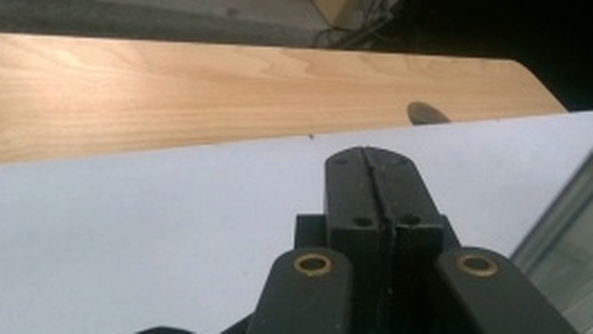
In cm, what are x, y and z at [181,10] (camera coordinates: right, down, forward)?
(-35.4, -48.8, 152.5)

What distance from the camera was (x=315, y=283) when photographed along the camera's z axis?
6.9 cm

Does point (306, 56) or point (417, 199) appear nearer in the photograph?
point (417, 199)

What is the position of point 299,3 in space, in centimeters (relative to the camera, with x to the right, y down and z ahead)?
(1.6, -62.1, 184.8)

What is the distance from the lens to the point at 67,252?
0.578 feet

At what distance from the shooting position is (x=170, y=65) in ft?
0.97

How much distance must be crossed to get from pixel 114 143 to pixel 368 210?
7.33 inches

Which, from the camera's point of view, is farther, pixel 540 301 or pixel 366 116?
pixel 366 116

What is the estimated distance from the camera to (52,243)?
6.93 inches

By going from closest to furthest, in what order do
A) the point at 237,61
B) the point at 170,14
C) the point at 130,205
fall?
the point at 130,205, the point at 237,61, the point at 170,14

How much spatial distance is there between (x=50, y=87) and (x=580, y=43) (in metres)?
0.94

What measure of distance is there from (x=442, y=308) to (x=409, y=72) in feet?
1.25

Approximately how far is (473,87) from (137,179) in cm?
35.9

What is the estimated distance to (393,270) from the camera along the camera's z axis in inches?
3.22

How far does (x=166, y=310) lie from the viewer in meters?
0.18

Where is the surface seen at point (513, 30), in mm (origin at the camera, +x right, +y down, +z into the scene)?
(474, -298, 1040)

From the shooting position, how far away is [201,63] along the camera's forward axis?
311mm

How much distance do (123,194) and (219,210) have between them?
0.04m

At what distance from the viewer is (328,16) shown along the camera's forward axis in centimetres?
183.0

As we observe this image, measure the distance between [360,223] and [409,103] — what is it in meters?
0.32

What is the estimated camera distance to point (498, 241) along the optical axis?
0.29 meters

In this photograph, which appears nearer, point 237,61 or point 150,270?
point 150,270

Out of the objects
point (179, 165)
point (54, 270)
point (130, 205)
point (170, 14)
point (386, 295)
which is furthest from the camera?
point (170, 14)
